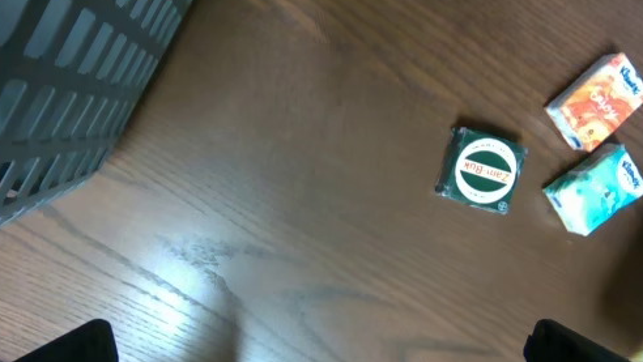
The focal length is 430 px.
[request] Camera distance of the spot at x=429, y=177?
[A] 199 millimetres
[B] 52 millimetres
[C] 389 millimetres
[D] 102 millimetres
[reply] C
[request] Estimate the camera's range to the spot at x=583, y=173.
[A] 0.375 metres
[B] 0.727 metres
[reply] A
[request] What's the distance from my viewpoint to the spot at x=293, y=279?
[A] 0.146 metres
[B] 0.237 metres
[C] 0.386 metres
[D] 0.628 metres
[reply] C
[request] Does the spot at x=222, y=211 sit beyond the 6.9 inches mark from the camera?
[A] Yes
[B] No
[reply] A
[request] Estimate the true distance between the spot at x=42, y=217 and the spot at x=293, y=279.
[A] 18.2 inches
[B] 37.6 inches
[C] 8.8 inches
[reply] C
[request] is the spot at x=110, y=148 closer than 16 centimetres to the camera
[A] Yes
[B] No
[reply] B
